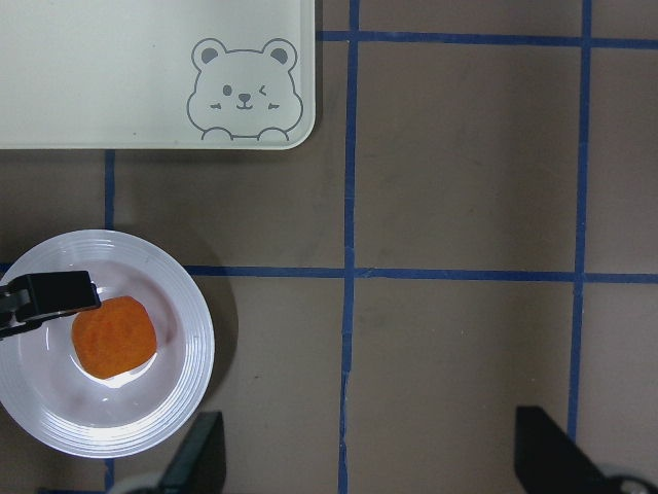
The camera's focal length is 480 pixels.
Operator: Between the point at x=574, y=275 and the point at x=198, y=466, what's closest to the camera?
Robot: Weighing the point at x=574, y=275 against the point at x=198, y=466 for camera distance, the nearer is the point at x=198, y=466.
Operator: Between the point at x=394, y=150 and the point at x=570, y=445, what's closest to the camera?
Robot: Weighing the point at x=394, y=150 against the point at x=570, y=445 for camera distance, the nearer is the point at x=570, y=445.
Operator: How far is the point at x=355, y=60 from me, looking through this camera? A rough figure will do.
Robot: From where the picture was taken, the point at x=355, y=60 is about 480 mm away.
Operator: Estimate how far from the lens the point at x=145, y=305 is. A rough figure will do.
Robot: From the lens, the point at x=145, y=305 is about 478 mm away.
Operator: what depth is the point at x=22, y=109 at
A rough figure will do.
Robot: Measured from the camera, the point at x=22, y=109 is 476 mm away.
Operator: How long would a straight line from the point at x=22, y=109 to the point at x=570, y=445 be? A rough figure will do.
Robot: A straight line from the point at x=22, y=109 to the point at x=570, y=445 would be 549 mm long.
